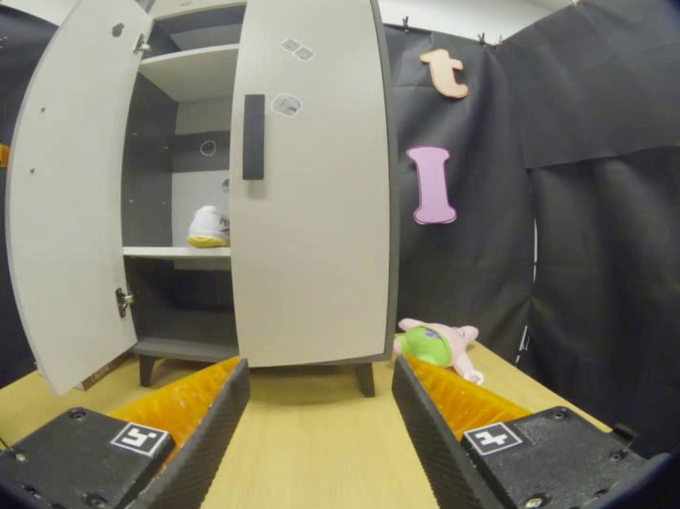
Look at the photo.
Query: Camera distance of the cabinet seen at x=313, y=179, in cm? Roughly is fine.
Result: 45 cm
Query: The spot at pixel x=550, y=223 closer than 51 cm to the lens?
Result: no
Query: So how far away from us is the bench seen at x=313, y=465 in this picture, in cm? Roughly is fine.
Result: 35 cm
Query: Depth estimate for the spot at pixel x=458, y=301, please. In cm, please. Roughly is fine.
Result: 105 cm
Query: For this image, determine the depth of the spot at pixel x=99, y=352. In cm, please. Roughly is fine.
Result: 36 cm
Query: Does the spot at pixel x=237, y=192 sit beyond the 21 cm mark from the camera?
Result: yes
